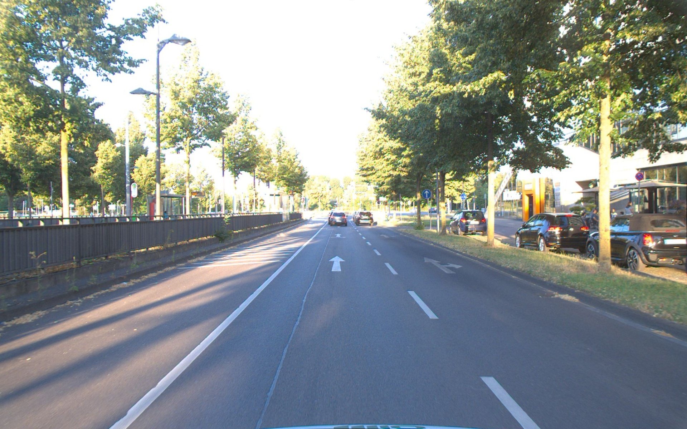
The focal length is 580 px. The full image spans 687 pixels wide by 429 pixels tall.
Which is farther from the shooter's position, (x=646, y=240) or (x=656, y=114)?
(x=646, y=240)

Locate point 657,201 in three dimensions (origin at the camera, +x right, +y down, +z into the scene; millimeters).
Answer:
(18413, -552, 34560)

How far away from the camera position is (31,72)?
11.2 metres

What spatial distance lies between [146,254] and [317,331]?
9.75m

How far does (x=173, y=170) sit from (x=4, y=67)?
1983 inches

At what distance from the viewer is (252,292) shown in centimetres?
1146

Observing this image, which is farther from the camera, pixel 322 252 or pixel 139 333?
pixel 322 252

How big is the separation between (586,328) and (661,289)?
3.27m

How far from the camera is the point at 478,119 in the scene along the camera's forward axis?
23.0 meters

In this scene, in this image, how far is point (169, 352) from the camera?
652cm

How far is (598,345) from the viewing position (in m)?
7.14

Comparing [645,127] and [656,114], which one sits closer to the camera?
[656,114]

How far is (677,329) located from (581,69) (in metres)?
6.91

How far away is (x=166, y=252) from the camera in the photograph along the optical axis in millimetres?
17282

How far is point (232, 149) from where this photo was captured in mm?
31013

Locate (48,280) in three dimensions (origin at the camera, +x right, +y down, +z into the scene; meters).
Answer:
(-5.32, 1.17, 10.24)

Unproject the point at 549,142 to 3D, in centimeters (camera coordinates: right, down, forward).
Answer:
(838, -274, 2416)

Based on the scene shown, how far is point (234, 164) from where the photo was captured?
32271 millimetres

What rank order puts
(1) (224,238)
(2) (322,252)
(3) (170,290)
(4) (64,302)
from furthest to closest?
(1) (224,238) → (2) (322,252) → (3) (170,290) → (4) (64,302)

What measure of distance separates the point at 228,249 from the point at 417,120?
936 centimetres

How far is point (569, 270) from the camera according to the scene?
45.3ft

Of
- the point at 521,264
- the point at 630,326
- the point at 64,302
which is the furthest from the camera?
the point at 521,264

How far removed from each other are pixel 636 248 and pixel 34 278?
45.0 ft
